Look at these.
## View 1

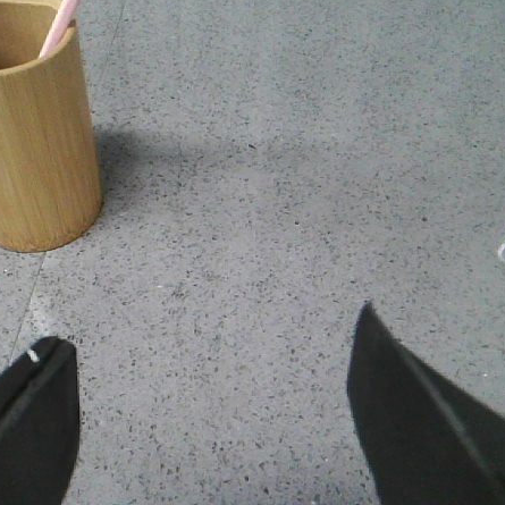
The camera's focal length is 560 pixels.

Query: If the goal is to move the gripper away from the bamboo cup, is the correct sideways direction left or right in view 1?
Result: Right.
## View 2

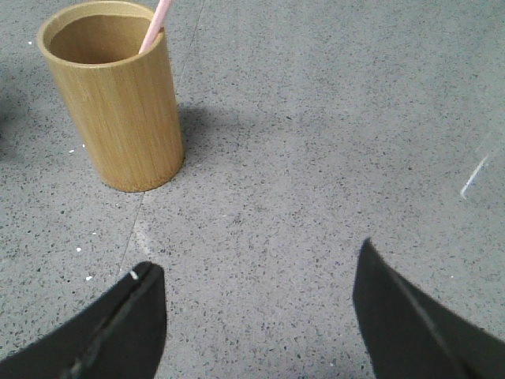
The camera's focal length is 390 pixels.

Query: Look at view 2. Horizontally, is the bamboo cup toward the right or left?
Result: Left.
